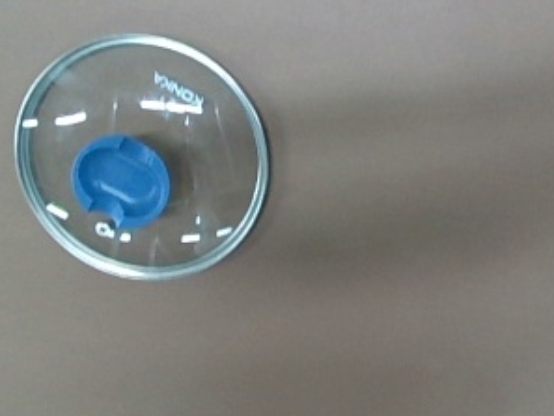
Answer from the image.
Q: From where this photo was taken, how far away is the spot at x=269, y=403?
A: 559mm
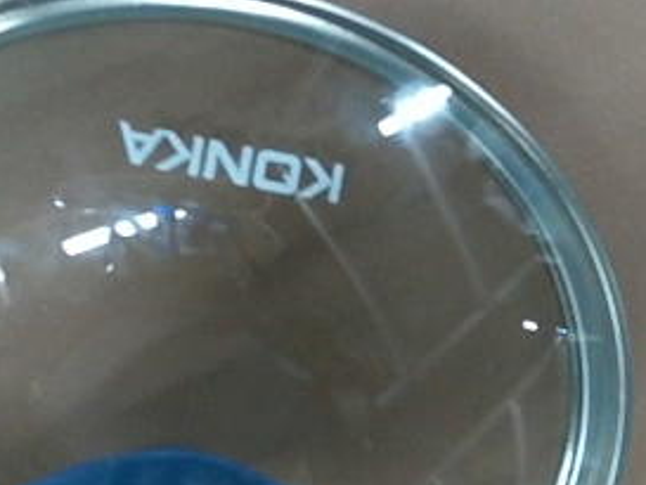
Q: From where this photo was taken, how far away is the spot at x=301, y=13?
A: 150mm
